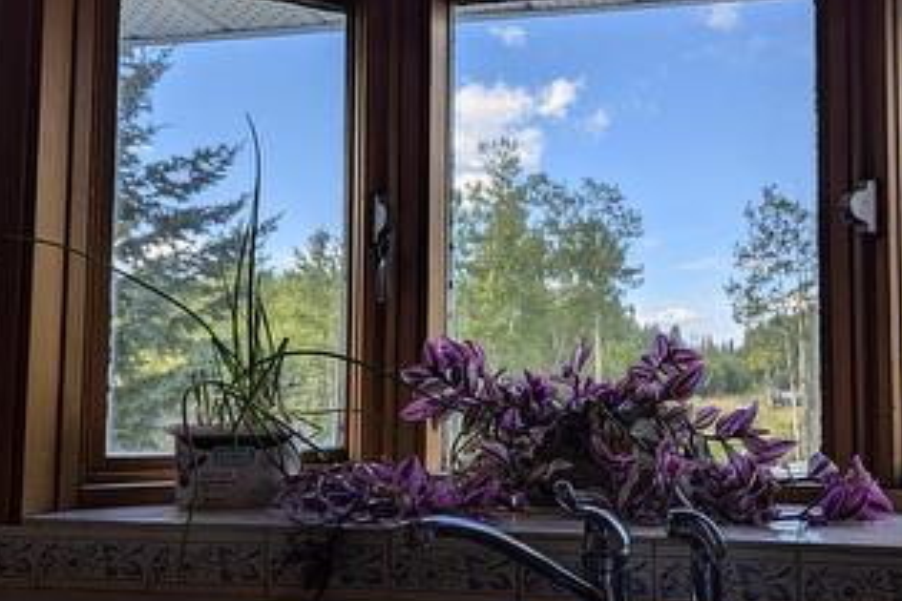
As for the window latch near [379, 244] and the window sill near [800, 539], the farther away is the window latch.
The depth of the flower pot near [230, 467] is 1.40 metres.
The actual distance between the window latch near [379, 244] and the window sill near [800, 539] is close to 0.65 metres.
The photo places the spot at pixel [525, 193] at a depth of 1.57 metres.
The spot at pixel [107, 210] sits 1.47 metres from the camera.
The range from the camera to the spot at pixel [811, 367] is 1.46 metres.
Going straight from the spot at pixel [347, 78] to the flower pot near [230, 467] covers 0.52 metres.
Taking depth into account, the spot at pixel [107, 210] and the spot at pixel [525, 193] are 0.50 metres apart.
